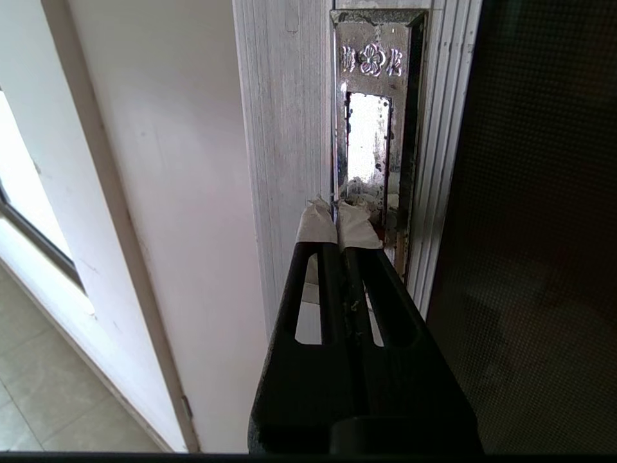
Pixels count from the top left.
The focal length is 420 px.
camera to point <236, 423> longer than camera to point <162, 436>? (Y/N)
N
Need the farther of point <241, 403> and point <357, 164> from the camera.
point <241, 403>
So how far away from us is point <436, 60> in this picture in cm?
11.2 cm
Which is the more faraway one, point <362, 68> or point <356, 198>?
point <356, 198>
